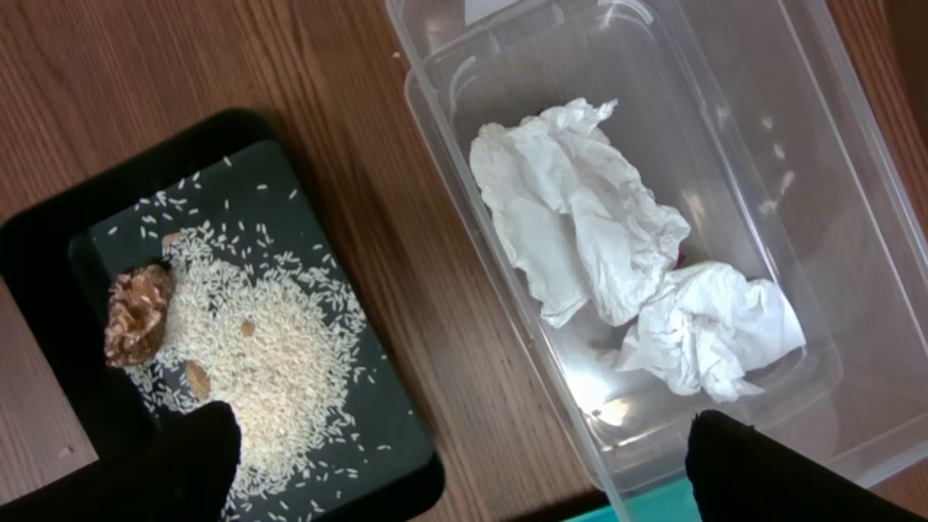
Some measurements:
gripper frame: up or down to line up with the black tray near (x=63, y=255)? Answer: down
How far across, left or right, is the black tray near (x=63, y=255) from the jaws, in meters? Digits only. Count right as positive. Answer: -0.271
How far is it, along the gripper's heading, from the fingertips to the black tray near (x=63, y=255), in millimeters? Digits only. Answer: 212
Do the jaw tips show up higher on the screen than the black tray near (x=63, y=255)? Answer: no
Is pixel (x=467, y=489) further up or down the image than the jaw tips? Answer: down
